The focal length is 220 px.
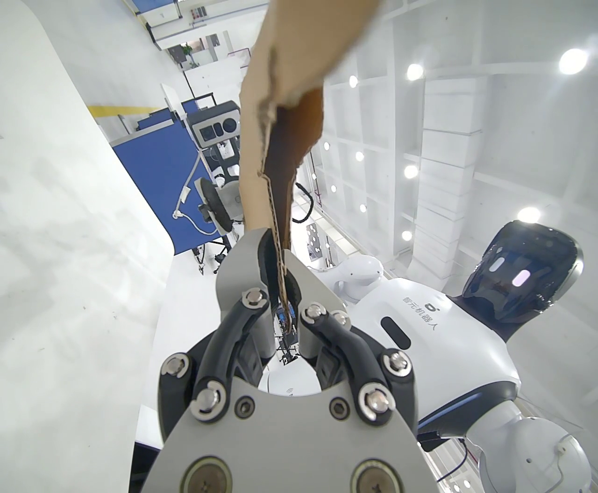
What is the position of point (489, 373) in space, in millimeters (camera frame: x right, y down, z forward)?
(311, 189, 329)

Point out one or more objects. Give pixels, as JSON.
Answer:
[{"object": "carton", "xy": [280, 70]}]

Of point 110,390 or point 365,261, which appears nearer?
point 110,390

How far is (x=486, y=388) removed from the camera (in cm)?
31.9

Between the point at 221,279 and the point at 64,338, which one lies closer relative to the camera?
the point at 221,279

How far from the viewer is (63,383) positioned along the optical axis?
221 millimetres

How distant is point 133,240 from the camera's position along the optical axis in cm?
46.4

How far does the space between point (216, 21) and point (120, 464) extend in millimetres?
6900

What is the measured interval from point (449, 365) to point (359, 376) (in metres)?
0.38

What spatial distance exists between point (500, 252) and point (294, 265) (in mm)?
572

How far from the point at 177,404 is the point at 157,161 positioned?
3.965ft

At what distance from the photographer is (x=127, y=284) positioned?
15.58 inches

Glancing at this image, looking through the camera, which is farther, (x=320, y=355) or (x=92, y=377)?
(x=92, y=377)

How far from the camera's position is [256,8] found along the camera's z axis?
175.98 inches

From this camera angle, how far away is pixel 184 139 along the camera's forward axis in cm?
100.2

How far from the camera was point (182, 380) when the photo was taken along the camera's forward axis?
6.9 centimetres

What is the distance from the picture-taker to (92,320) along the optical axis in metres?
0.29

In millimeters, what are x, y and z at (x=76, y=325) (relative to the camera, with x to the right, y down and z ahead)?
(-272, 92, 266)
